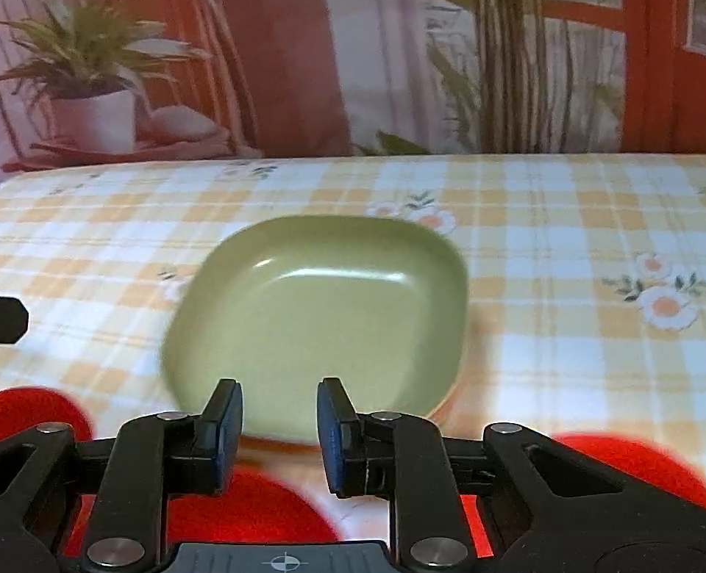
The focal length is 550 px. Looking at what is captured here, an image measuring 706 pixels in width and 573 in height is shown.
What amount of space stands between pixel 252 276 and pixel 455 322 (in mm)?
126

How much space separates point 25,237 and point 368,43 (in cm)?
39.2

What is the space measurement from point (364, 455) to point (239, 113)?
0.56 metres

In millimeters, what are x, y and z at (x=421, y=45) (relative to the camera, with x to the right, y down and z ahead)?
(70, -229, 490)

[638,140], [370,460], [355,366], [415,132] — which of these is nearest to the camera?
[370,460]

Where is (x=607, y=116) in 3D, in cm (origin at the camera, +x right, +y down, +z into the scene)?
(25.0, -15.8, 47.3)

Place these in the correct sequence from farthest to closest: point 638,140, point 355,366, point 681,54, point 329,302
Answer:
point 638,140
point 681,54
point 329,302
point 355,366

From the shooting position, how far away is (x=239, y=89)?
0.57 metres

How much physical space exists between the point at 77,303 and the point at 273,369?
191mm

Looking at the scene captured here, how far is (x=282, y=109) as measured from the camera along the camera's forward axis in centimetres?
58.0

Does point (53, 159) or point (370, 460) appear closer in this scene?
point (370, 460)

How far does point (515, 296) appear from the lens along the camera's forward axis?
325 mm

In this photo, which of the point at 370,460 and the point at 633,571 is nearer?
the point at 633,571

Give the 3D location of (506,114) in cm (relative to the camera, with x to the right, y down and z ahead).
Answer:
(15.5, -16.8, 51.5)

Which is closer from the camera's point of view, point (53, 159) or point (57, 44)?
point (57, 44)

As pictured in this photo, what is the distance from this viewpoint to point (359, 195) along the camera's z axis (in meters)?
0.44

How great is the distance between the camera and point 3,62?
60.8 centimetres

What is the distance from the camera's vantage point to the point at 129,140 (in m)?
0.65

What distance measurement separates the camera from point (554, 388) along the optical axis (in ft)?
0.88

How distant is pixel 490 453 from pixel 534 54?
472mm

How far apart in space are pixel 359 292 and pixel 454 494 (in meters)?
0.25

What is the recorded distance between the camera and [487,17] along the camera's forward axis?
1.484ft

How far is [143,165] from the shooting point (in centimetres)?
56.6
